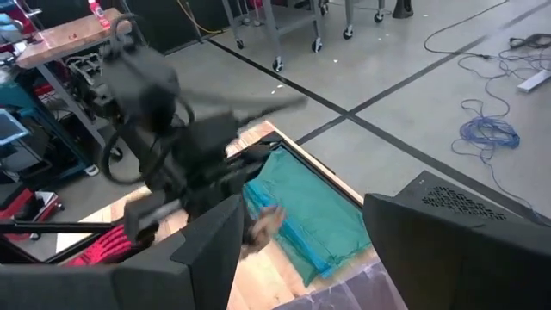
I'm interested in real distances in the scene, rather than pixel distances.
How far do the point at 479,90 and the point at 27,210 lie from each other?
11.609 feet

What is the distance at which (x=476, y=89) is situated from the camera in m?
2.167

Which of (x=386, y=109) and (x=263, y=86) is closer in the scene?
(x=386, y=109)

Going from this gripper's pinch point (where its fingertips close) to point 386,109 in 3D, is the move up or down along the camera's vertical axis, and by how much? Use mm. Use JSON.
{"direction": "up", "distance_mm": 397}

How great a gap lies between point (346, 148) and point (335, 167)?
206mm

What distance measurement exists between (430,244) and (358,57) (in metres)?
3.277

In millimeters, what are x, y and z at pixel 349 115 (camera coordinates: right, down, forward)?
(599, -338, 2293)

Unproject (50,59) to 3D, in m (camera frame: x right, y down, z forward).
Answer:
(-1.584, -0.680, 1.931)

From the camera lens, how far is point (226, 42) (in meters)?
4.376

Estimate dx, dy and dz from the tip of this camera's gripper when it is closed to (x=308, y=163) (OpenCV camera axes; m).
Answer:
(0.083, 0.000, 0.703)

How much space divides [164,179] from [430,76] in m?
2.705

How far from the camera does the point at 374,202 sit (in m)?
0.095

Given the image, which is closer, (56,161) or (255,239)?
(255,239)

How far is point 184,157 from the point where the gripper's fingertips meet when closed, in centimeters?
21.9

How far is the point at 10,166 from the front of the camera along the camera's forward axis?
2217mm

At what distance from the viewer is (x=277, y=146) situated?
0.895 meters

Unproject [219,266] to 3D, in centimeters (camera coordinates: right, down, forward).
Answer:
(-1.7, 3.2, 8.1)

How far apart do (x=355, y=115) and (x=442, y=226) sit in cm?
231.4

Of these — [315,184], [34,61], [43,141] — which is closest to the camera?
[315,184]

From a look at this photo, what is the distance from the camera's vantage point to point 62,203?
223.8 cm

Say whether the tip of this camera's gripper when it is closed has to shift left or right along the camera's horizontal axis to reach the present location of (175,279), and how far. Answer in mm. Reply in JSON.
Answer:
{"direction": "left", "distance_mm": 31}

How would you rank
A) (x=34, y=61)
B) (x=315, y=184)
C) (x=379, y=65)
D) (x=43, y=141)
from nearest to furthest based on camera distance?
1. (x=315, y=184)
2. (x=34, y=61)
3. (x=43, y=141)
4. (x=379, y=65)

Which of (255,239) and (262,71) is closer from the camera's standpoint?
(255,239)

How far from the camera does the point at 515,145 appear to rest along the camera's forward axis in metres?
1.689

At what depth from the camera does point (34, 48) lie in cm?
202.7

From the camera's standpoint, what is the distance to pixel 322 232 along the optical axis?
61.7cm

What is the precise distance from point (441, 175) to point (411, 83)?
3.640 ft
